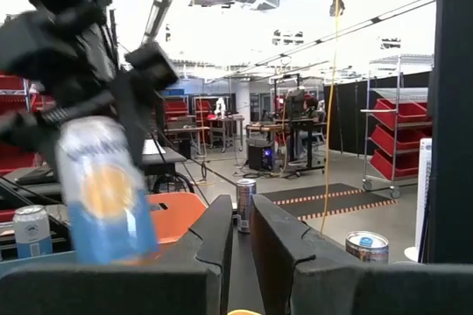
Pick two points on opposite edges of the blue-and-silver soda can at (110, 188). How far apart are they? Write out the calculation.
Actual span ≈ 6.8 cm
Endpoints: (64, 199), (142, 182)
Span in pixels = √((142 − 64)² + (199 − 182)²) = 80 px
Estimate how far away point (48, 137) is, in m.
0.264
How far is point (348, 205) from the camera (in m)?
3.633
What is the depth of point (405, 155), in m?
4.059
